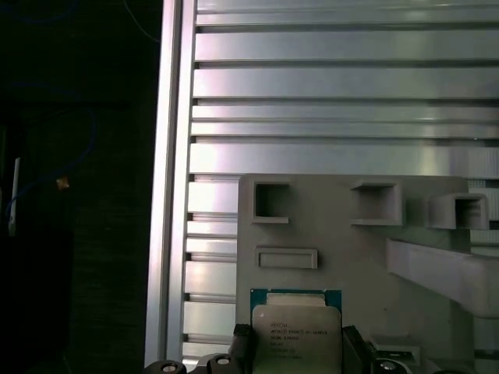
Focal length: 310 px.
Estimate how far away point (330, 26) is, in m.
0.31
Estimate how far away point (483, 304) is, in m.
0.15
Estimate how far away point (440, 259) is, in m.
0.20
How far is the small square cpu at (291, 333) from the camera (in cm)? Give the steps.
True size ≈ 3.6 cm
Endpoints: (253, 333), (341, 333)
Size in the image = 341 - 253 = 88 px
Depth = focal length × true size / size in the image = 310 × 3.6 / 88 = 12.7 cm
